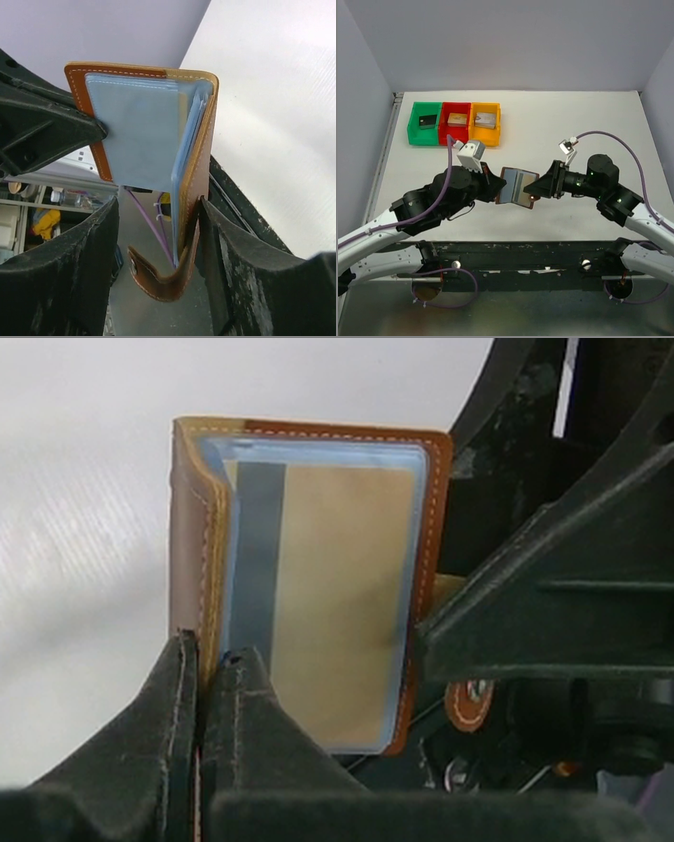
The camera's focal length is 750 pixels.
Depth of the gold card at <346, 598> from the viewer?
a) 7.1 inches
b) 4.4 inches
a)

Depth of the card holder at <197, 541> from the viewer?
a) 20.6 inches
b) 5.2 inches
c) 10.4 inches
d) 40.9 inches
b)

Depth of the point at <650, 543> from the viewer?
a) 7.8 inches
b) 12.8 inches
a)

